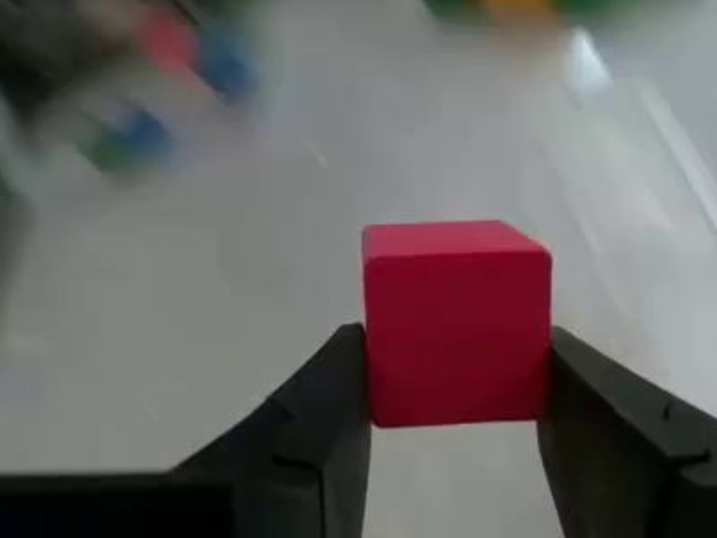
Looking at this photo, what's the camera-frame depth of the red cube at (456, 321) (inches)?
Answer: 3.6
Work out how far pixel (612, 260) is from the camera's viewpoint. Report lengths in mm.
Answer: 230
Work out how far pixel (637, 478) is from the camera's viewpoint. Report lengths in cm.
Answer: 6.5
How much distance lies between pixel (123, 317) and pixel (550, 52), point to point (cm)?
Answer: 30.5
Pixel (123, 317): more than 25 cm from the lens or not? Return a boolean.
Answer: True
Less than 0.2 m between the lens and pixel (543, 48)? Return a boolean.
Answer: False
